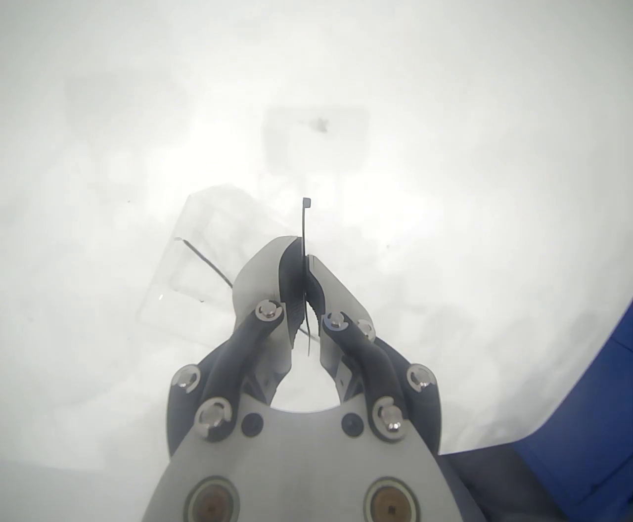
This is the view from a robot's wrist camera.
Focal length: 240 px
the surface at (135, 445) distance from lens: 25 centimetres
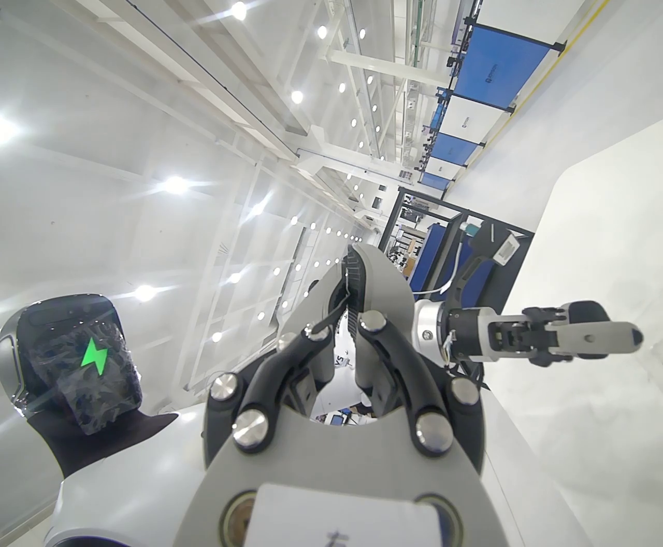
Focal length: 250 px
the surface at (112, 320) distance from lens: 40 centimetres
